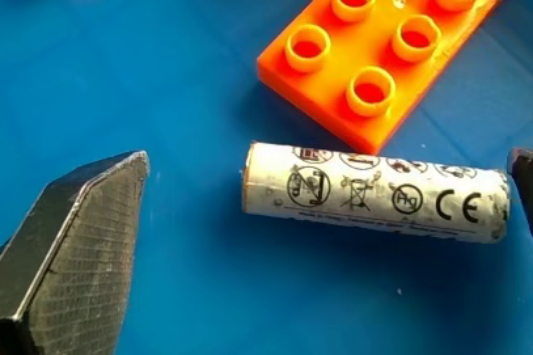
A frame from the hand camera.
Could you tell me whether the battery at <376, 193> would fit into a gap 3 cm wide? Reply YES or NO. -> YES
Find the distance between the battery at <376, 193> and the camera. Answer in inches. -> 3.7 in
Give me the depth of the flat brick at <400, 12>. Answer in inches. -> 4.5 in
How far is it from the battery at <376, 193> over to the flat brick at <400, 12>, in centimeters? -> 4.4 cm
